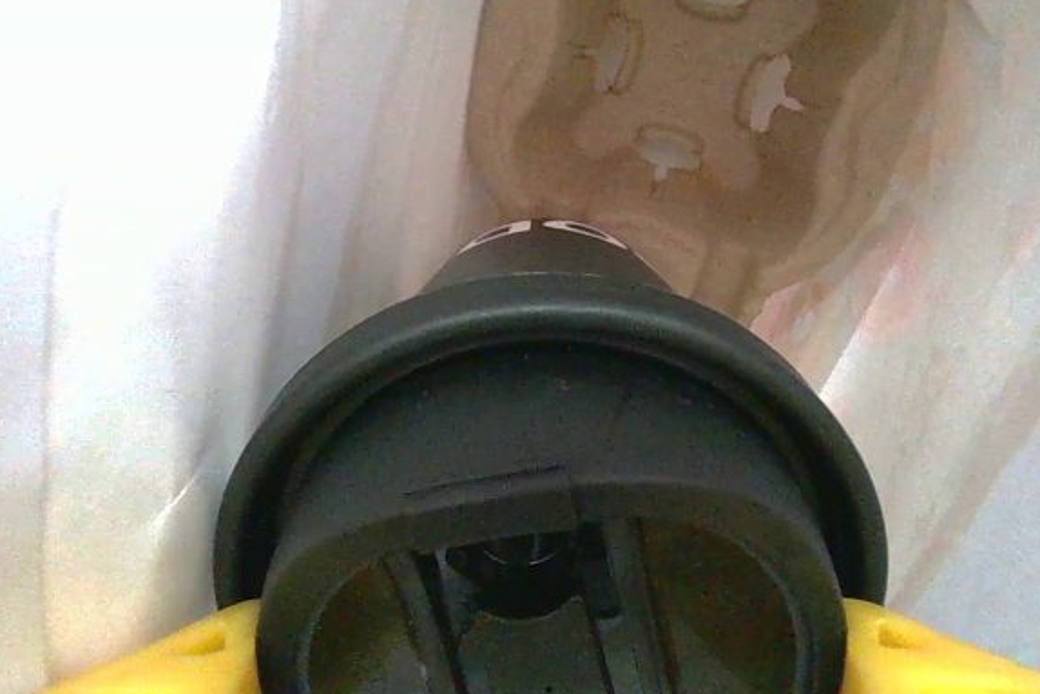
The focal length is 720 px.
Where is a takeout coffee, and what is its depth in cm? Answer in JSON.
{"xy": [551, 499], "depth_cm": 6.6}
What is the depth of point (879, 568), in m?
0.092
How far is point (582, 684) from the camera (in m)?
0.080
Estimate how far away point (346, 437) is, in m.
0.079
